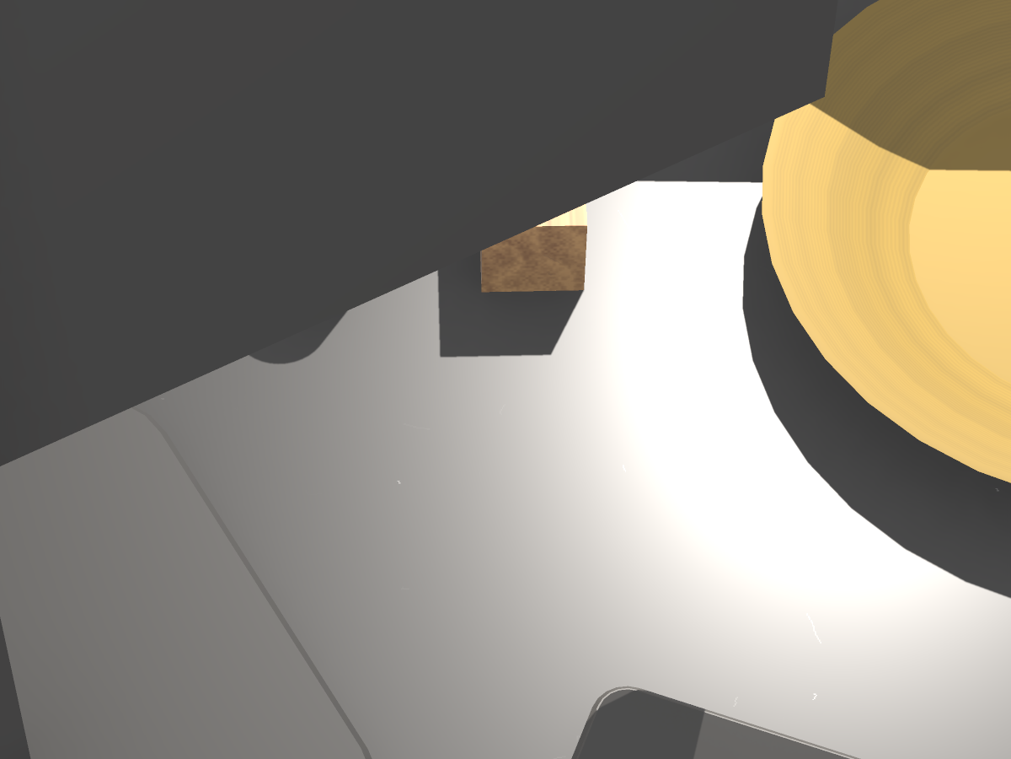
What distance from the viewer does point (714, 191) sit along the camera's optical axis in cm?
98.0

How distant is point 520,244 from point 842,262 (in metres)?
0.096

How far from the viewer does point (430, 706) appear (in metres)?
0.871

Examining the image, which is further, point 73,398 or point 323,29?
point 73,398

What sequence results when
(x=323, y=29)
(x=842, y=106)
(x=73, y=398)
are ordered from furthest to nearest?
(x=842, y=106), (x=73, y=398), (x=323, y=29)

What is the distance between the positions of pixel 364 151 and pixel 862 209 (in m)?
0.251

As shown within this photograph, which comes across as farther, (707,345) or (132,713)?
(707,345)

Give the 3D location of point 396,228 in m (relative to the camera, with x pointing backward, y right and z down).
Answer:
(-0.786, -0.027, -0.037)

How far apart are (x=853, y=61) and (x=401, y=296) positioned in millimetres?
159

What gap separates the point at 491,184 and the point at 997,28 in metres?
0.268

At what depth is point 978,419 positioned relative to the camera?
0.914 m

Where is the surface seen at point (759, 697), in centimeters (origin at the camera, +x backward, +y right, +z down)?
(-87.4, 6.9, 8.7)

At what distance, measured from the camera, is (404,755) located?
862 millimetres

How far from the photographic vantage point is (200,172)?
730 mm

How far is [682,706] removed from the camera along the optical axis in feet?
2.831

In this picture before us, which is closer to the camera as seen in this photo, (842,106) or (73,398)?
(73,398)

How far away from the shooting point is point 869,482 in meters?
0.917

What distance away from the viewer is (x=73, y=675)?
2.835ft

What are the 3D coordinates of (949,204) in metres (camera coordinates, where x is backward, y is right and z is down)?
(-0.973, 0.135, -0.053)

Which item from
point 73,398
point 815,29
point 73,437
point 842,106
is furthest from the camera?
point 842,106

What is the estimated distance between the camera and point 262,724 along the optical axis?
33.69 inches

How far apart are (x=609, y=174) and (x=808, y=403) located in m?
0.143

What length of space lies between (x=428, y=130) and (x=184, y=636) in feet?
0.597
